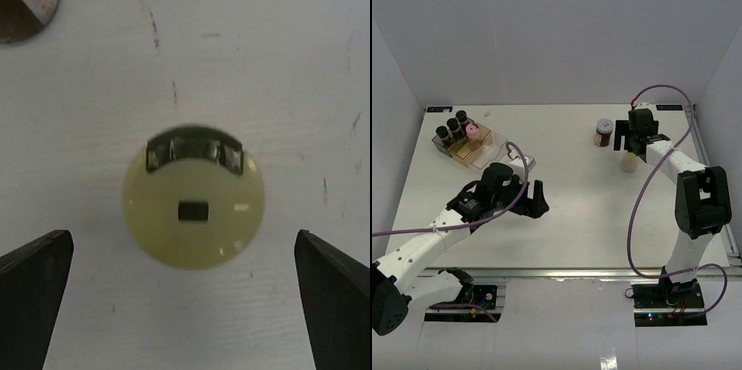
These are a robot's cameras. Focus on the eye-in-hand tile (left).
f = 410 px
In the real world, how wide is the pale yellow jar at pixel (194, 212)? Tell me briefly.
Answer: The pale yellow jar at pixel (194, 212): about 4.5 cm.
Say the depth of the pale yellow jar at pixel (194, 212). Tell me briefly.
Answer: The pale yellow jar at pixel (194, 212) sits about 13.1 cm away.
